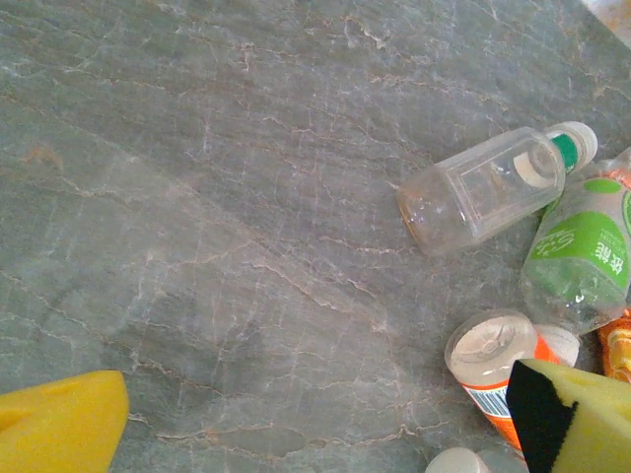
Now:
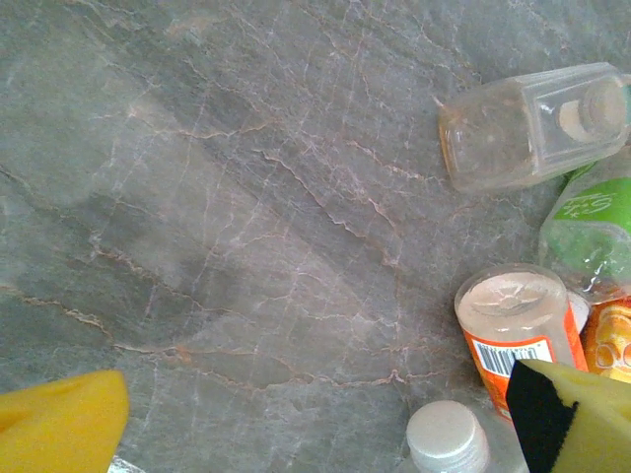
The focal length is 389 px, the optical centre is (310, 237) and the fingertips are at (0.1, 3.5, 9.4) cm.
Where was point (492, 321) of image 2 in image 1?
[476, 367]
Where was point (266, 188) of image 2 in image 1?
[258, 290]
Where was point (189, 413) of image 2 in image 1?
out of view
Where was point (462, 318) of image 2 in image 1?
[451, 368]
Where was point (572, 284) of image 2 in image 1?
[557, 318]
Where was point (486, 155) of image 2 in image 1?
[439, 224]
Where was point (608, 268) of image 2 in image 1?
[583, 298]
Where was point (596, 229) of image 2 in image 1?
[564, 264]
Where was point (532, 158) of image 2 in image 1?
[469, 223]
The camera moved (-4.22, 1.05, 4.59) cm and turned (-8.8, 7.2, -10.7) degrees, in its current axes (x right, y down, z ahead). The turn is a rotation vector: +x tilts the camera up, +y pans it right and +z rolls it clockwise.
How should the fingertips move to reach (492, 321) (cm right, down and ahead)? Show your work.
Match in image 1: (476, 367)
Lens distortion: small
Corrected for the turn = (476, 367) rotated by (8.8, -7.2, 10.7) degrees = (396, 321)
Disparity in x = 396 − 492 = -96 px
Pixels from centre = 396 − 310 = 86 px
Depth = (focal length × move right − pixels from centre × move ahead) ÷ disparity = (389 × (-4.22) − 86 × 4.59) ÷ (-96) = (-1641.58 − 394.74) ÷ (-96) = -2036.32 ÷ (-96) = 21.2 cm
Right of the camera = (x − centre x) × depth ÷ focal length = (492 − 310) × 21.2 ÷ 389 = 9.9 cm
Down from the camera = (y − centre y) × depth ÷ focal length = (321 − 237) × 21.2 ÷ 389 = 4.6 cm
Offset = (right, down, depth) − fingertips = (9.9, 4.6, 21.2) − (0.1, 3.5, 9.4) = (9.8, 1.1, 11.8) cm
Is that point where the fingertips would close? no
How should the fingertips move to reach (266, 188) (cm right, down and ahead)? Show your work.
Match in image 1: (258, 290)
Lens distortion: small
Corrected for the turn = (258, 290) rotated by (8.8, -7.2, 10.7) degrees = (204, 215)
Disparity in x = 204 − 266 = -62 px
Pixels from centre = 204 − 310 = -106 px
Depth = (focal length × move right − pixels from centre × move ahead) ÷ disparity = (389 × (-4.22) − (-106) × 4.59) ÷ (-62) = (-1641.58 − (-486.54)) ÷ (-62) = -1155.04 ÷ (-62) = 18.6 cm
Right of the camera = (x − centre x) × depth ÷ focal length = (266 − 310) × 18.6 ÷ 389 = -2.1 cm
Down from the camera = (y − centre y) × depth ÷ focal length = (188 − 237) × 18.6 ÷ 389 = -2.3 cm
Offset = (right, down, depth) − fingertips = (-2.1, -2.3, 18.6) − (0.1, 3.5, 9.4) = (-2.2, -5.8, 9.2) cm
Is that point where the fingertips would close? no
